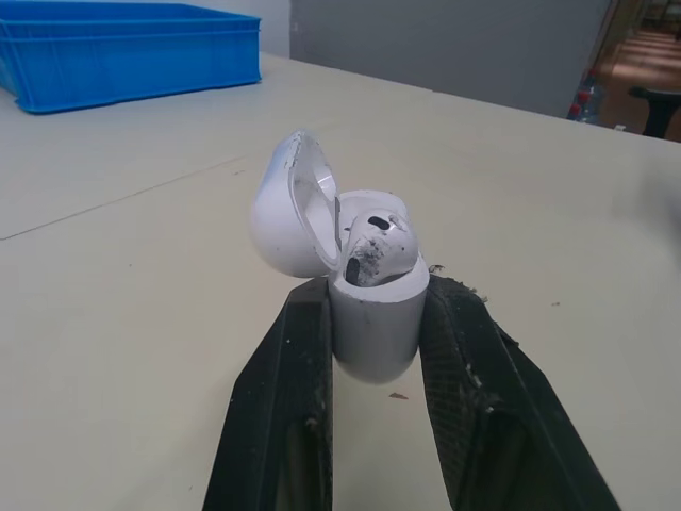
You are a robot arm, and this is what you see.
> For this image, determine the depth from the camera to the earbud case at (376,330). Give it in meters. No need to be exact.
0.08 m
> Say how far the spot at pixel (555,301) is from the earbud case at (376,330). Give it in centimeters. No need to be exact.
17 cm
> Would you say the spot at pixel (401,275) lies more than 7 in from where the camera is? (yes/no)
no
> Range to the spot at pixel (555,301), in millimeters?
215 mm
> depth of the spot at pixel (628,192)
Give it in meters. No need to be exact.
0.34 m
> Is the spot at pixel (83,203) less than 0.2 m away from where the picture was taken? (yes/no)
no
